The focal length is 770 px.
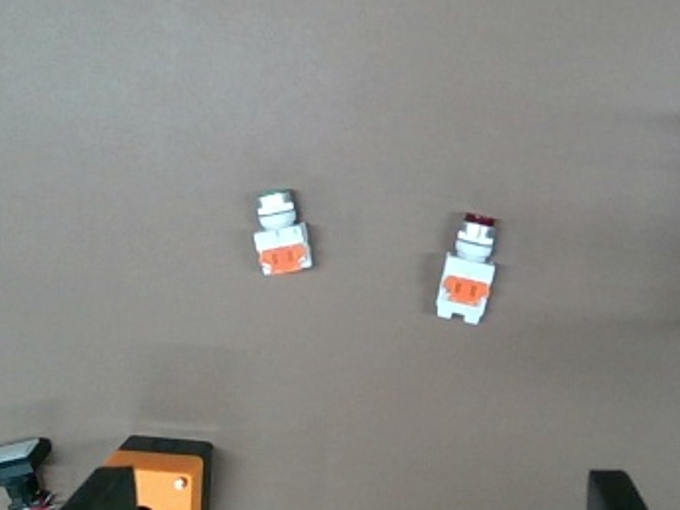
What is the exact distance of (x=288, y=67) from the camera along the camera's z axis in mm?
594

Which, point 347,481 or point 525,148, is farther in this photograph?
point 347,481

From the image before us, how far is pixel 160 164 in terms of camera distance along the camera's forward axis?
24.16 inches

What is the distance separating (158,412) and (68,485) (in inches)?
3.95

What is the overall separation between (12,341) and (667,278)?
1.741ft

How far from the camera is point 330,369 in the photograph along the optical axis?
62.8cm

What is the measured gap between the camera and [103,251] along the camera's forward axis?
2.060ft

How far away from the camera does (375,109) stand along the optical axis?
59.3cm

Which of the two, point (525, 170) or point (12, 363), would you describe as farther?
point (12, 363)

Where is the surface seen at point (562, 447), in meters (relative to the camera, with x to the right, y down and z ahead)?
(0.184, 0.159, 0.620)

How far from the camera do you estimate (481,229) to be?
57.6 cm

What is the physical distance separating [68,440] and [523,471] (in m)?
0.376

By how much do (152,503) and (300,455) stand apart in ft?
0.393

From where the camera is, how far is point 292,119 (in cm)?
60.0

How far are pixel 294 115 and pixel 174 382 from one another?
23.8cm

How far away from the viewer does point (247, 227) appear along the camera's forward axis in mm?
616

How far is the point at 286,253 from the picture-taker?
0.590 m

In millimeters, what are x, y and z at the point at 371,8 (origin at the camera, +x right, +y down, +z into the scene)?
(25, -190, 582)

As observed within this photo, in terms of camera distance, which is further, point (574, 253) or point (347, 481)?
point (347, 481)

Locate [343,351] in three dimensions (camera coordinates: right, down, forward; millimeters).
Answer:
(4, 78, 625)

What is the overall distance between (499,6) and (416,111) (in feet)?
0.336
